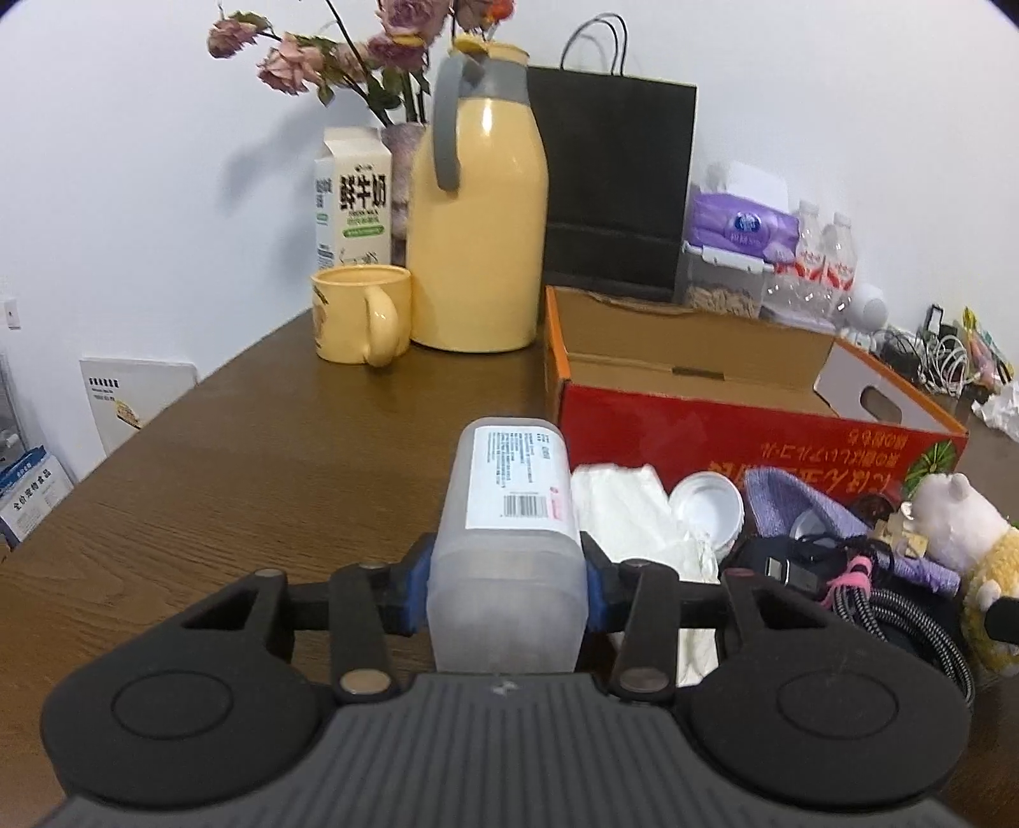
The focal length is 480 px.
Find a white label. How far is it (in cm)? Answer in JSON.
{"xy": [518, 467], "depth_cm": 14.6}
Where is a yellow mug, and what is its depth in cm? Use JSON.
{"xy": [358, 303], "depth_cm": 39.1}
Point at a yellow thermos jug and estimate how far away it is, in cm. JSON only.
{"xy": [479, 185], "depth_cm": 38.6}
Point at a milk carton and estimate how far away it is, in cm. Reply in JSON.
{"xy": [355, 162], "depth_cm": 45.2}
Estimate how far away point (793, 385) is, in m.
0.461
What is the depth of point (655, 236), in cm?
52.4
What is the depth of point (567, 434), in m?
0.246
